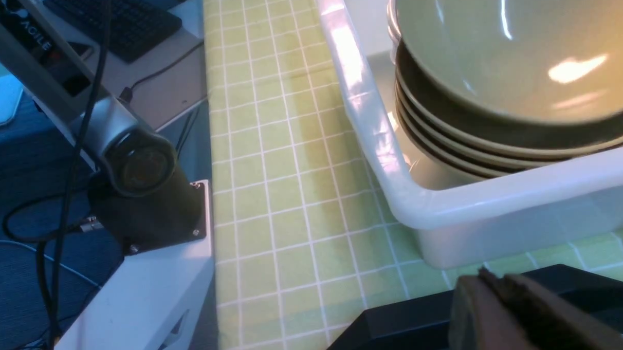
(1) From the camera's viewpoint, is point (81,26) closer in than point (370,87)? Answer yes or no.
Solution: no
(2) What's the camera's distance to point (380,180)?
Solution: 13.0 in
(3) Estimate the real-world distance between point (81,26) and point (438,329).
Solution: 38.0 in
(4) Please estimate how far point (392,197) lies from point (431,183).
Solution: 5.7 in
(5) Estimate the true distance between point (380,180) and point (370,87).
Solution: 3.5 in
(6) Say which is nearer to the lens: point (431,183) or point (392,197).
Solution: point (392,197)
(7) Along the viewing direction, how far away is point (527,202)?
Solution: 11.3 in
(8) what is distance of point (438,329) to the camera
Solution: 13.9 in
